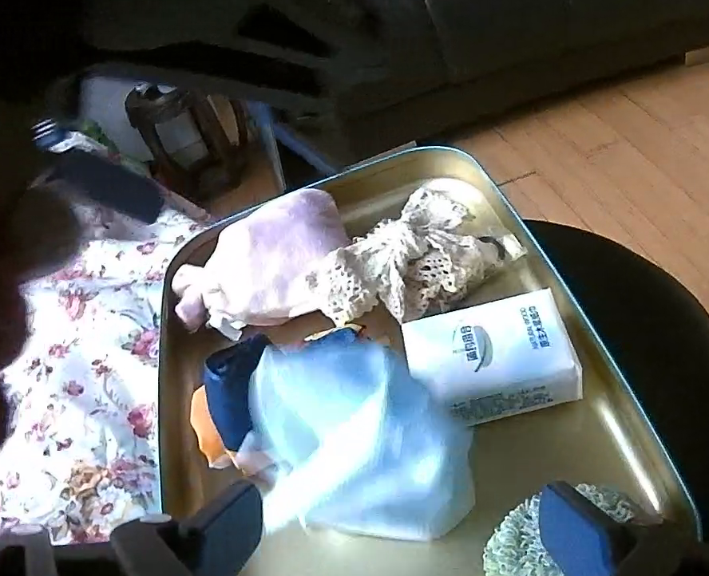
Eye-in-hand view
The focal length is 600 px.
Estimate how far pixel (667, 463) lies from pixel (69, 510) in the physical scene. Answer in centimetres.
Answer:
27.0 centimetres.
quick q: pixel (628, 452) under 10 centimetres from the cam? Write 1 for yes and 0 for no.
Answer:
0
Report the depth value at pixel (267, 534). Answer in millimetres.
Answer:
242 millimetres.
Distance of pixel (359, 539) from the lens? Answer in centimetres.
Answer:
23.0 centimetres.
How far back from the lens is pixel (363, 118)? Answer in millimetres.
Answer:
932 millimetres.
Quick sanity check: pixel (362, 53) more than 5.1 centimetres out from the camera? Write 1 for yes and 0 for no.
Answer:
1
